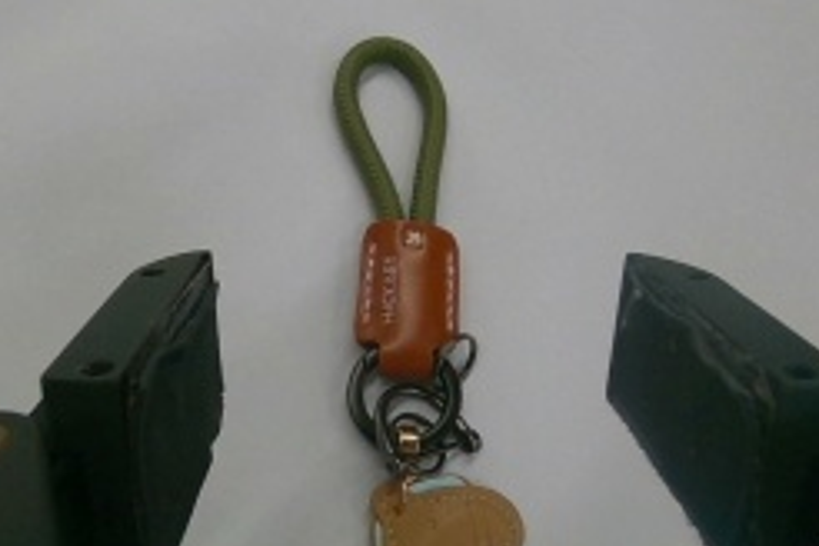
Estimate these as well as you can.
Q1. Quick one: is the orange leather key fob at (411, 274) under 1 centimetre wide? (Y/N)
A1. N.

